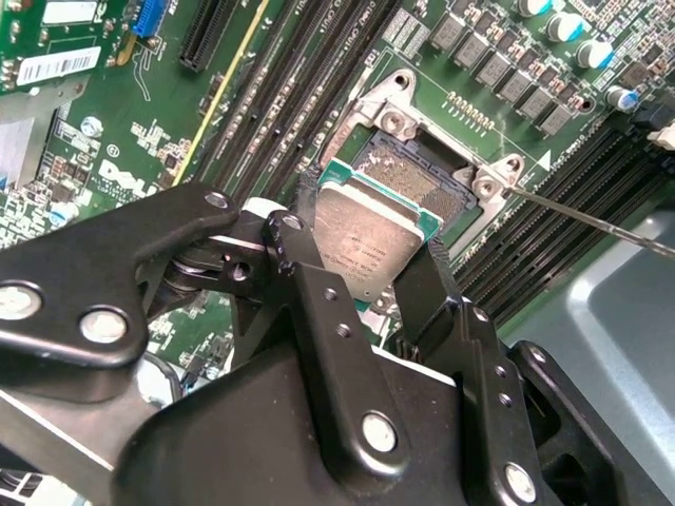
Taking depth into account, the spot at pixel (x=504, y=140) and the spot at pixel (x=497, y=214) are 3.2cm apart.
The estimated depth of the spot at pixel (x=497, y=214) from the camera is 17.8cm.
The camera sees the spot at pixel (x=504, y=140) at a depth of 16.2cm.
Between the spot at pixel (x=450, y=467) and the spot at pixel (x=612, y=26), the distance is 15.2cm.
